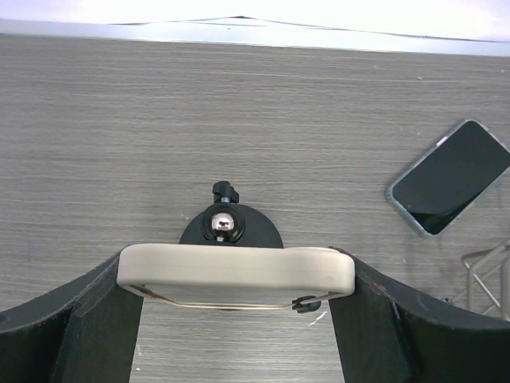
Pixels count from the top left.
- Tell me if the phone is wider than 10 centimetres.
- No.
